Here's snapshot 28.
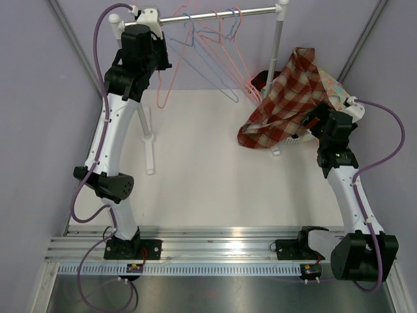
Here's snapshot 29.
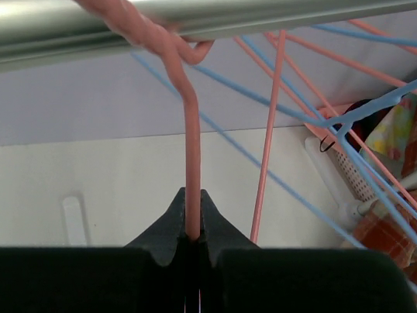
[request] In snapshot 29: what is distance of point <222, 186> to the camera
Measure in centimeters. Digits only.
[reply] 62.4
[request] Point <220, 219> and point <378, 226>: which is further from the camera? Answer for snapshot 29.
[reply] point <378, 226>
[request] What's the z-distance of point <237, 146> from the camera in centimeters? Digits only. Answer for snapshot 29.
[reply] 66.6
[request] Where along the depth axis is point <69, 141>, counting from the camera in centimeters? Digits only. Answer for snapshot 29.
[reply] 62.7
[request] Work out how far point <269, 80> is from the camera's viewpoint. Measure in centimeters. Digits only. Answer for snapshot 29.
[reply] 54.6
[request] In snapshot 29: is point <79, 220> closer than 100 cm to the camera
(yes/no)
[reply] Yes.
